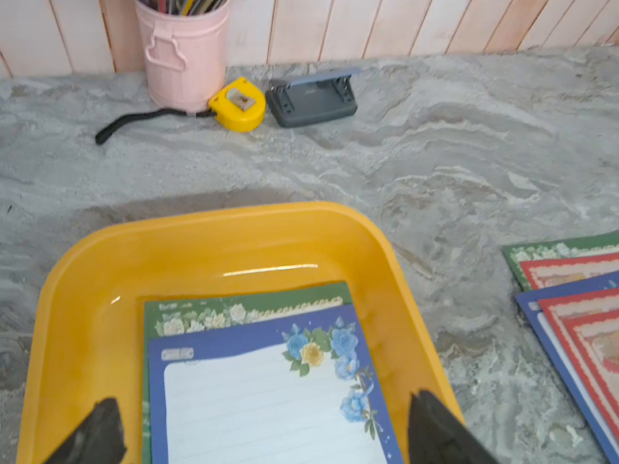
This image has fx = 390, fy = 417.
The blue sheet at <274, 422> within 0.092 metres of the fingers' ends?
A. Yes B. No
B
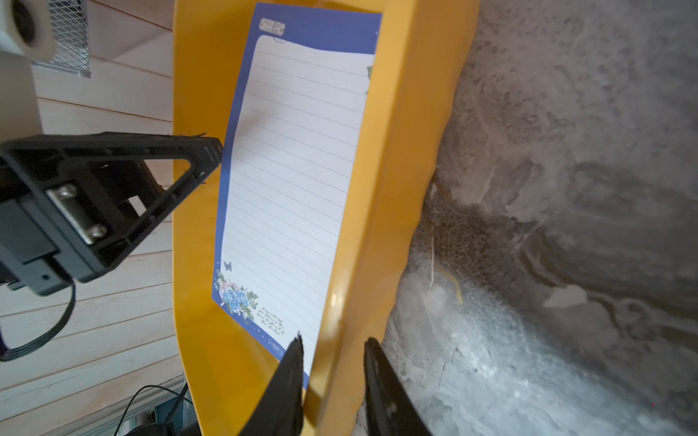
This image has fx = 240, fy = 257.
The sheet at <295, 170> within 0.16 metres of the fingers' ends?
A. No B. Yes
B
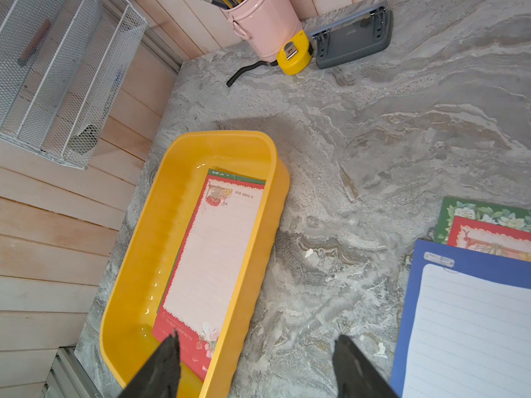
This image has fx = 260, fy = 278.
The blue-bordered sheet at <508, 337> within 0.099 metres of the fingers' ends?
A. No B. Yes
A
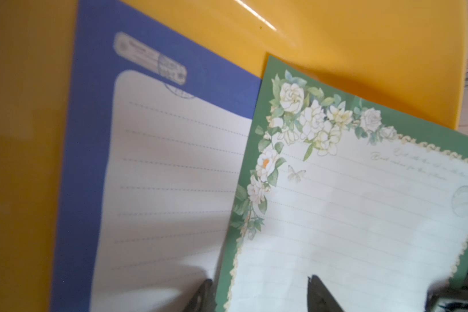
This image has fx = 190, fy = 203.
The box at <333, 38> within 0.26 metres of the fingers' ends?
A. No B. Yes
B
